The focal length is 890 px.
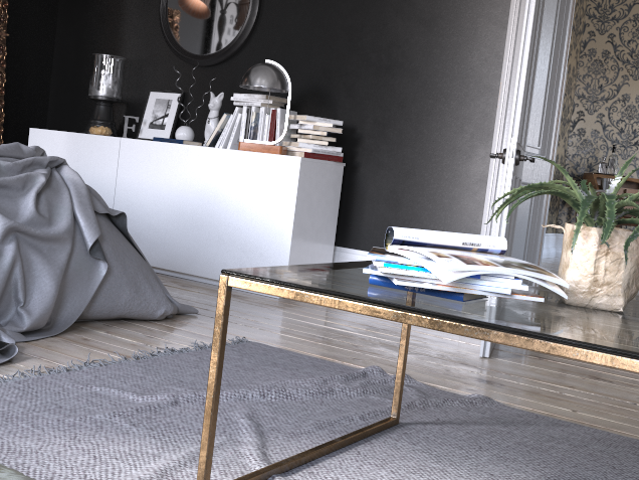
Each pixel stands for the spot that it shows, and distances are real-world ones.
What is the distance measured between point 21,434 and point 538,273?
1.43 metres

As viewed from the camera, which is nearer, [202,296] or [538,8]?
[538,8]

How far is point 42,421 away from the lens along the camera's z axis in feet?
8.33

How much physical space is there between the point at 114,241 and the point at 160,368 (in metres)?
1.03

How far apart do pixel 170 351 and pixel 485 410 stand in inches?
49.9

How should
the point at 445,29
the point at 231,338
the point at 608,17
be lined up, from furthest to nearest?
1. the point at 608,17
2. the point at 445,29
3. the point at 231,338

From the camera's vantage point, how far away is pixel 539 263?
19.8ft

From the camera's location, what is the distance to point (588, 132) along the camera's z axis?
41.4ft

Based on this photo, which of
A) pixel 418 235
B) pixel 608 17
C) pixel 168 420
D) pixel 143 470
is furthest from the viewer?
pixel 608 17

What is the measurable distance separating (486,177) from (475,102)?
1.54 ft

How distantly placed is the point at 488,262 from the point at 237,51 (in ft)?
15.5

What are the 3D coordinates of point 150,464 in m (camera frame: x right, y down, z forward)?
(-0.44, 0.58, 2.32)

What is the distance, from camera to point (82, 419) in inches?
102

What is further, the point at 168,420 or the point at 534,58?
the point at 534,58

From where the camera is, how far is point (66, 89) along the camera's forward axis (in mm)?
7247

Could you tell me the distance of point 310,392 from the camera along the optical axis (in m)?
3.21

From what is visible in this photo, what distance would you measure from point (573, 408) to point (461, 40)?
2706 mm

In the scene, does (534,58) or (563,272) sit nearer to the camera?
(563,272)

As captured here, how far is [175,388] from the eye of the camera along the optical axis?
3087 millimetres

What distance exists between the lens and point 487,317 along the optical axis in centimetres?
181

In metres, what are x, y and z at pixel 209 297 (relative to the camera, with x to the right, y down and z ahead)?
(-0.65, 0.34, 5.24)

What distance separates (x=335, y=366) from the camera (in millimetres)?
3780

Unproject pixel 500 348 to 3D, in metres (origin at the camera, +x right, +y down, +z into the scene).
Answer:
(0.95, 0.57, 4.77)
